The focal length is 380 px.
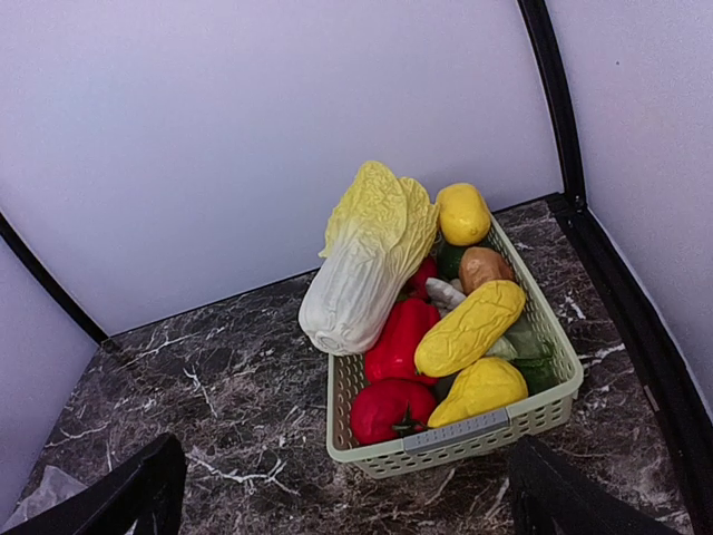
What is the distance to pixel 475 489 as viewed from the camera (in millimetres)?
281

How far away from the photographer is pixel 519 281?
13.60 inches

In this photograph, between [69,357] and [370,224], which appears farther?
[69,357]

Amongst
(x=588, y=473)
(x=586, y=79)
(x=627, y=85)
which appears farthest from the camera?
(x=586, y=79)

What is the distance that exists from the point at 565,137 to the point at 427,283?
32.1 centimetres

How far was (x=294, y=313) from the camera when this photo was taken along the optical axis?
601 mm

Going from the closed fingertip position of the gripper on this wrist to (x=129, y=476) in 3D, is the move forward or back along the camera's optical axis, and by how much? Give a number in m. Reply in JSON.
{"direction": "back", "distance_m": 0.027}

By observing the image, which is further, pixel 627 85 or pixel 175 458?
pixel 627 85

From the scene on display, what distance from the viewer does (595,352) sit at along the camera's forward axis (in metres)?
0.319

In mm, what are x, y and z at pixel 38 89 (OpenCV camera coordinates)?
(-596, -346, 515)

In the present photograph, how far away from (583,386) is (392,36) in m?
0.479

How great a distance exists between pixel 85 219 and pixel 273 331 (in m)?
0.513

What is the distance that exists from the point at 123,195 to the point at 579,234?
790mm

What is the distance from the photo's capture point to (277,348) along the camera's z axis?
0.553 m

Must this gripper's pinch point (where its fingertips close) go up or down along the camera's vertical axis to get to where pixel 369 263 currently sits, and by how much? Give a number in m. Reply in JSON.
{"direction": "up", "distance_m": 0.056}

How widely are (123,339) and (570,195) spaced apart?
101.5cm

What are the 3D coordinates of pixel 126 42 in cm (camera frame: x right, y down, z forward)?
(-35.3, -36.2, 47.0)

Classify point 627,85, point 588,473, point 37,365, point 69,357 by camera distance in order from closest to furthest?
point 588,473, point 627,85, point 37,365, point 69,357

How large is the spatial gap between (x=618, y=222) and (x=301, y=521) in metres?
0.520

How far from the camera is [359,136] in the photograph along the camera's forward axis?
0.548m

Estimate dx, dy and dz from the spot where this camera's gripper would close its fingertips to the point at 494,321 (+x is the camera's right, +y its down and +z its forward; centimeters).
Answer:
(12.3, -0.7, 20.8)

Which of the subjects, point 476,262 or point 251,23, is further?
point 251,23

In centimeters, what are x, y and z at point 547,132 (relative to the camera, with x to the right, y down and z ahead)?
(30.8, -20.8, 50.3)

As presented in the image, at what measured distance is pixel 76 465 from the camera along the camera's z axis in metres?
0.534

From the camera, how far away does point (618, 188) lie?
0.388 meters

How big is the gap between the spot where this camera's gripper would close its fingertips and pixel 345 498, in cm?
28.9

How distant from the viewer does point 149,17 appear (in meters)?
0.445
